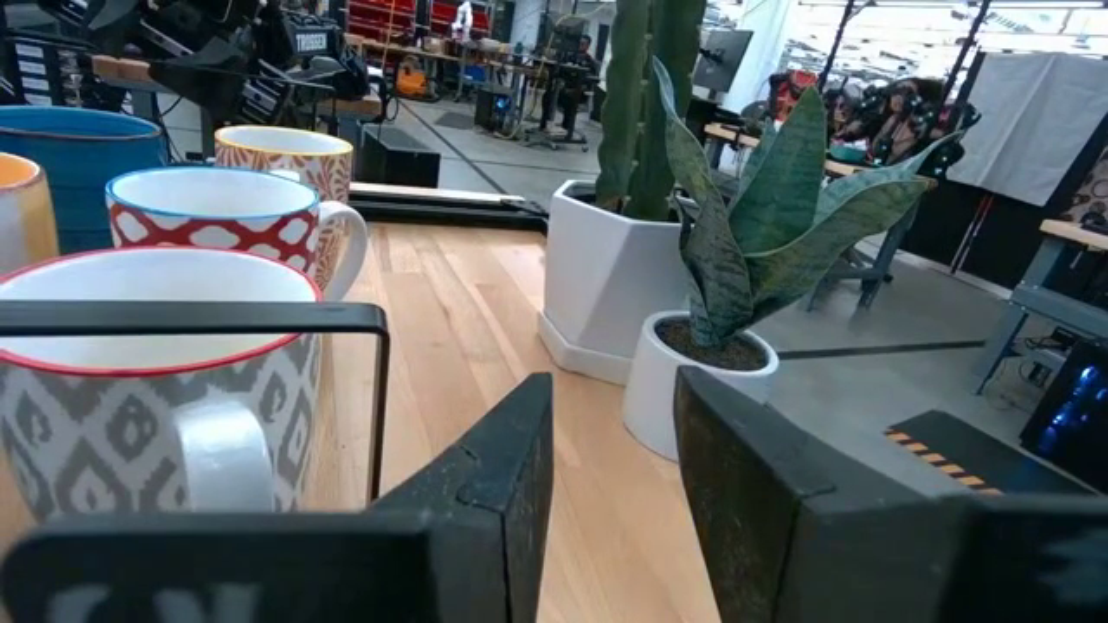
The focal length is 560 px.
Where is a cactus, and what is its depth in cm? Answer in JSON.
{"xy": [655, 26], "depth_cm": 37.9}
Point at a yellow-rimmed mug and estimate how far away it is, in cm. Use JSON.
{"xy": [28, 231], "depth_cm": 21.9}
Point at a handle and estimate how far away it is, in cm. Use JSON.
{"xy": [210, 423], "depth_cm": 13.7}
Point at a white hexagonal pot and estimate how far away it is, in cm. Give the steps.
Location: (613, 253)
Edges: (605, 380), (621, 216)
Size in the image = sqrt((621 - 605)**2 + (380 - 216)**2) = 165 px
True size ~ 13.4 cm
Distance = focal length * true size / size in the image = 560 * 13.4 / 165 = 45.5 cm
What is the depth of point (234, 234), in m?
0.232
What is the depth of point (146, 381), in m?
0.130
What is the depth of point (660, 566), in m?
0.290
